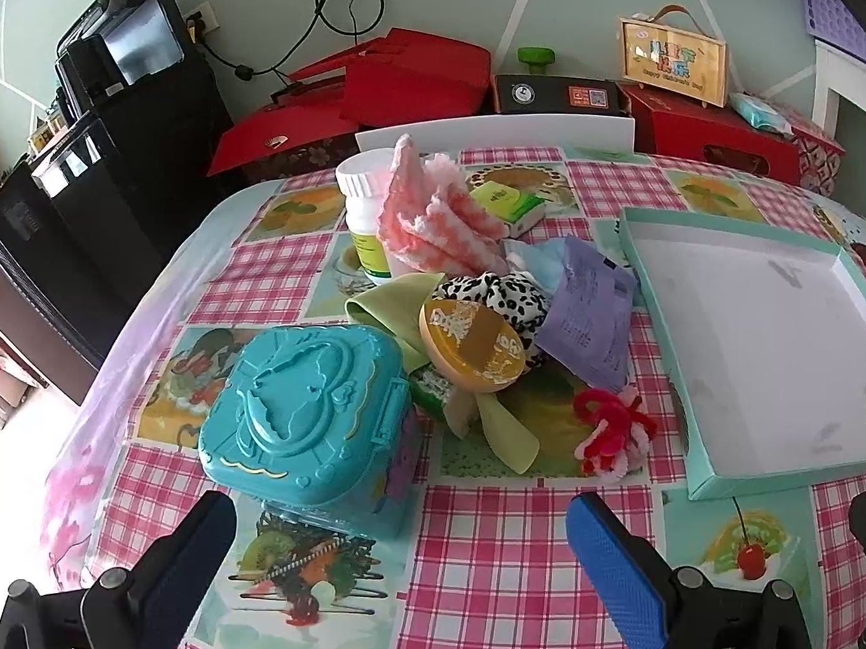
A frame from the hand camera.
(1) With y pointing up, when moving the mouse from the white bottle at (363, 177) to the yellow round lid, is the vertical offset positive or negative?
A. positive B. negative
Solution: B
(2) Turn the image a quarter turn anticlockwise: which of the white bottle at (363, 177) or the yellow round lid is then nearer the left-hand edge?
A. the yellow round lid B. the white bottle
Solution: B
